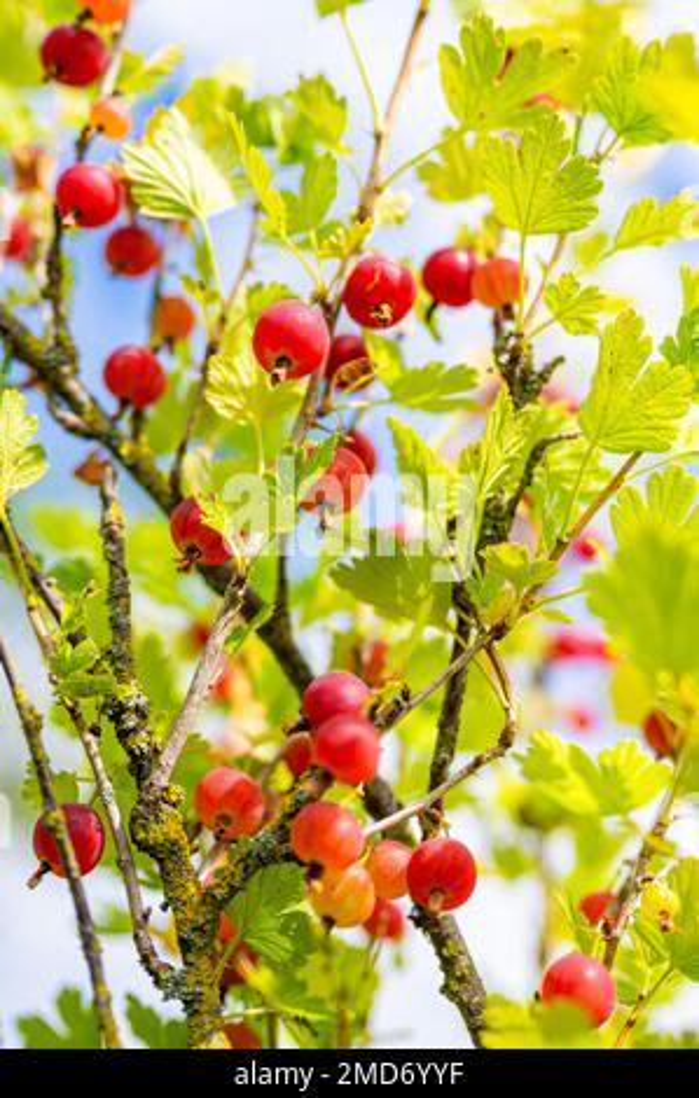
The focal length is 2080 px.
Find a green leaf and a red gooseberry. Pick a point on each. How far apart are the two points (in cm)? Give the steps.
Green leaf: pixel (592, 779), depth ≈ 46.6 cm
Red gooseberry: pixel (230, 802), depth ≈ 42.5 cm
Offset across the image ≈ 7.9 cm
Depth offset = 46.6 - 42.5 = 4.1 cm
Total distance = √(offset across the image² + depth offset²) = √(7.9² + 4.1²) = 8.9 cm
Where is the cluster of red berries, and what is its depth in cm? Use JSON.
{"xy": [375, 872], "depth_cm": 41.4}
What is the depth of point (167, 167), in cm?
49.6
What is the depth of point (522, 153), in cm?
43.7
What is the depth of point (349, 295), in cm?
46.0
